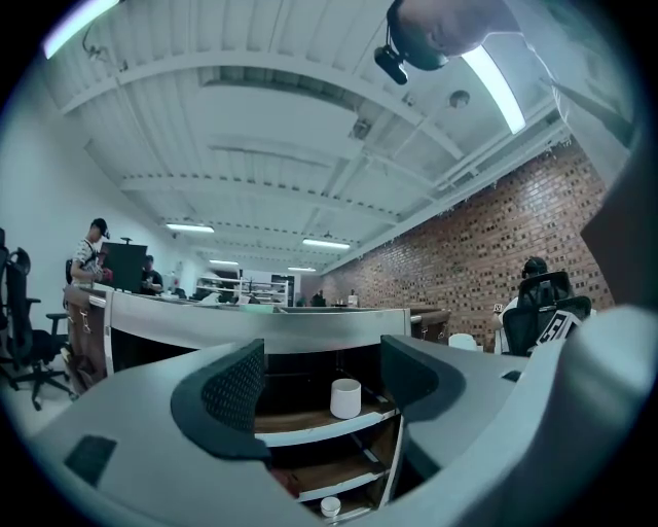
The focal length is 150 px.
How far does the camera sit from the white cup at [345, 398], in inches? Around 12.5 in.
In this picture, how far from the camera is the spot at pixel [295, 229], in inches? Around 163.3 in.
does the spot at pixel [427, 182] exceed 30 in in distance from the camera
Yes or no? Yes.
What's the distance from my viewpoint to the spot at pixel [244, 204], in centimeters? Around 291.3 cm.
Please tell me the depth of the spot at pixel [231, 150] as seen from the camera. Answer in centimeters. Around 136.0 cm.
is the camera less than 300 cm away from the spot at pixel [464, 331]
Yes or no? Yes.
